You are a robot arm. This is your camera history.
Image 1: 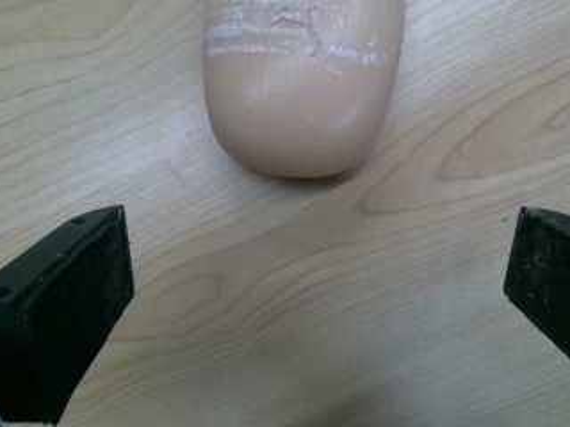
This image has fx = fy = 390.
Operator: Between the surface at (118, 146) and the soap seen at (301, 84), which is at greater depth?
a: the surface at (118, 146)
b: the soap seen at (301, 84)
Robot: a: the surface at (118, 146)
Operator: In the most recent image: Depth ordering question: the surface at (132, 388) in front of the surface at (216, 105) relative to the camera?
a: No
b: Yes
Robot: a: No
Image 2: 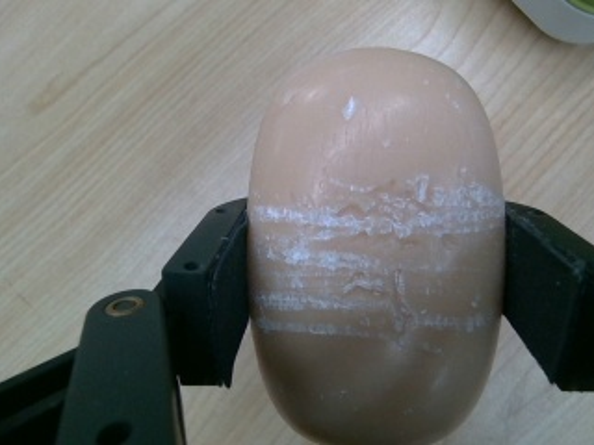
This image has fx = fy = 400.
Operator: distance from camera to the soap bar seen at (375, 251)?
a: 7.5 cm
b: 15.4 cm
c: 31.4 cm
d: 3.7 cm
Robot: a: 7.5 cm
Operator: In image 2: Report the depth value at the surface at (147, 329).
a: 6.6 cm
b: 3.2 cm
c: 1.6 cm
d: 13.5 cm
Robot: a: 6.6 cm
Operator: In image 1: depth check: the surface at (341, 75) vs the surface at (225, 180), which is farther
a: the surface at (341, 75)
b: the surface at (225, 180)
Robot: b: the surface at (225, 180)
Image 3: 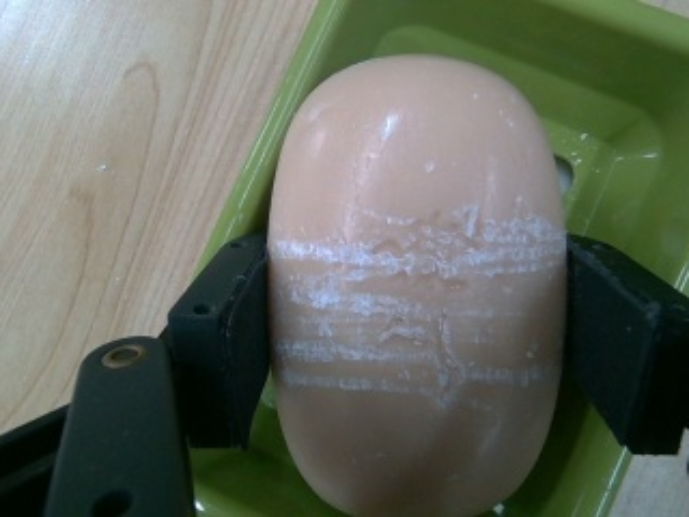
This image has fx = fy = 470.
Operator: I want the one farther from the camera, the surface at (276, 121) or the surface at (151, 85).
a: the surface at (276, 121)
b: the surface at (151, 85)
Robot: b: the surface at (151, 85)
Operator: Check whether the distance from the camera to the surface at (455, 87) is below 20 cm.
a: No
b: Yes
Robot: b: Yes
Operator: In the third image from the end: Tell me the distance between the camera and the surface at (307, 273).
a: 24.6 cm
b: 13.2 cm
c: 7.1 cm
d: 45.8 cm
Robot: b: 13.2 cm
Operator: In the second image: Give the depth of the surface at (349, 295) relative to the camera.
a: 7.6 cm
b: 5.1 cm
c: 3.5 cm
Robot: a: 7.6 cm
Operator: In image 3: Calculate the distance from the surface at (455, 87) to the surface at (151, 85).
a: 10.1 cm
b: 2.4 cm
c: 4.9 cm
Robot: a: 10.1 cm
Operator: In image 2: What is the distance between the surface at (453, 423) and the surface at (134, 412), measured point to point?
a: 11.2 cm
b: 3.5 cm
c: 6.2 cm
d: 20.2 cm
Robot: c: 6.2 cm
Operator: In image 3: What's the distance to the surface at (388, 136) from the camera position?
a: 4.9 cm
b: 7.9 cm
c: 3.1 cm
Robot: b: 7.9 cm
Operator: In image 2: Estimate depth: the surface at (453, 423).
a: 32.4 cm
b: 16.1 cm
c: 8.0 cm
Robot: c: 8.0 cm
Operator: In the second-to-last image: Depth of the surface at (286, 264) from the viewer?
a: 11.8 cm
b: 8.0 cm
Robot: b: 8.0 cm
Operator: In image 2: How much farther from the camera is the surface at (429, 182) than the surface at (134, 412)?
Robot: 2.4 cm.
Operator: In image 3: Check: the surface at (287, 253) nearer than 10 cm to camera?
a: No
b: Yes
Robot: b: Yes
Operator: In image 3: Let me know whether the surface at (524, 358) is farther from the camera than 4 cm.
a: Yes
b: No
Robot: a: Yes
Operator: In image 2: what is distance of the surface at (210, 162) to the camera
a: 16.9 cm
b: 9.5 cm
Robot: a: 16.9 cm
